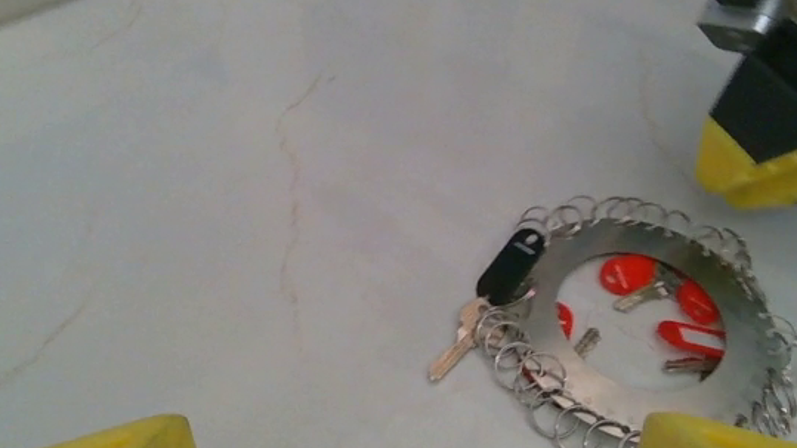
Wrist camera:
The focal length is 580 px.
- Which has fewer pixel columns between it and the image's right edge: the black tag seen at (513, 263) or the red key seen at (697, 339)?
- The red key.
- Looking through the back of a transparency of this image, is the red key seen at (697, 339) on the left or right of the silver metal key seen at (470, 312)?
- Left.
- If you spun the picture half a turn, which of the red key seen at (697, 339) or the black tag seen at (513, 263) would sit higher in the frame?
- The red key.
